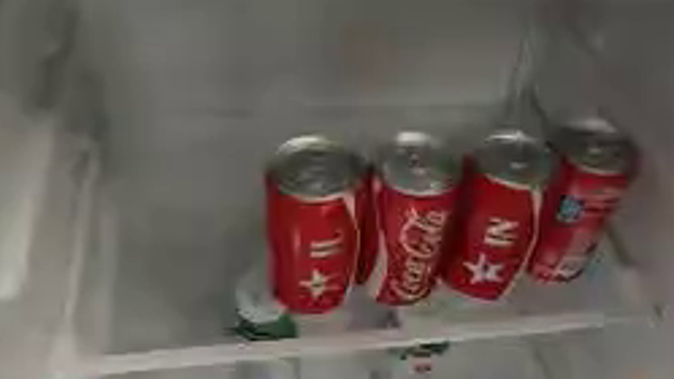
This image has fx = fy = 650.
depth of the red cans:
14.5 in
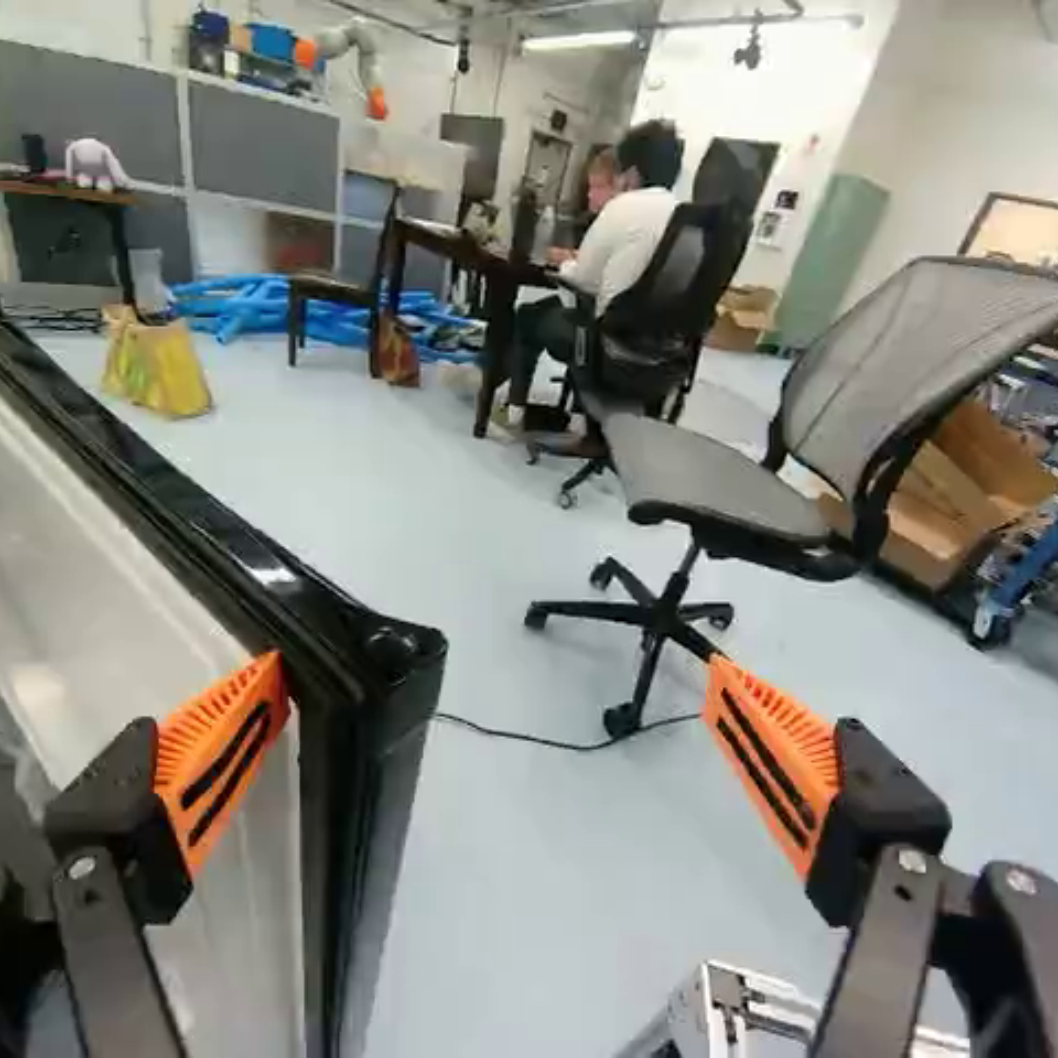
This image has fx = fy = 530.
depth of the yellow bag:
77.0 in
